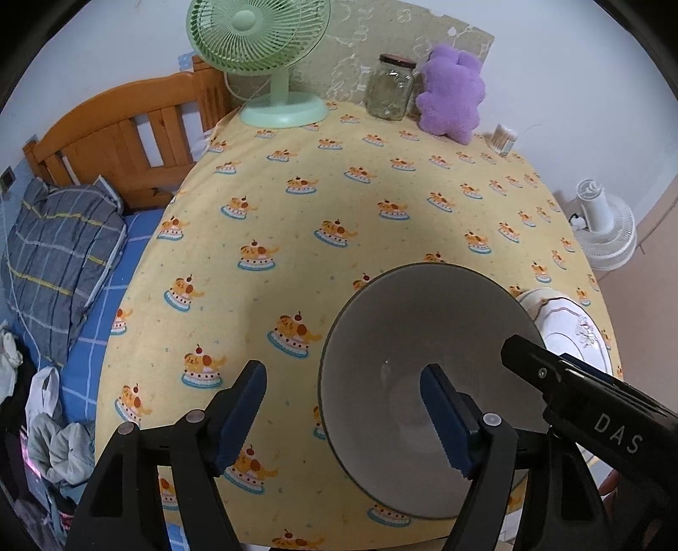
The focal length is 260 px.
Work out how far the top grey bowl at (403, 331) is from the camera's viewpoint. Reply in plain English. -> It's about 0.136 m away.
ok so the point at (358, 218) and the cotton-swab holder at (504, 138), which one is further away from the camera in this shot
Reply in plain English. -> the cotton-swab holder at (504, 138)
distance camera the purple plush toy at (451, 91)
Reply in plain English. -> Close to 0.351 m.
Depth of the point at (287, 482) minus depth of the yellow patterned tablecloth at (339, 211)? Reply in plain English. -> Depth difference is -0.130 m.
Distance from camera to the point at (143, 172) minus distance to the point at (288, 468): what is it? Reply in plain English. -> The point at (143, 172) is 0.401 m farther back.
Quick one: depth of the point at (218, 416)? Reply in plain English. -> I'd estimate 0.070 m.
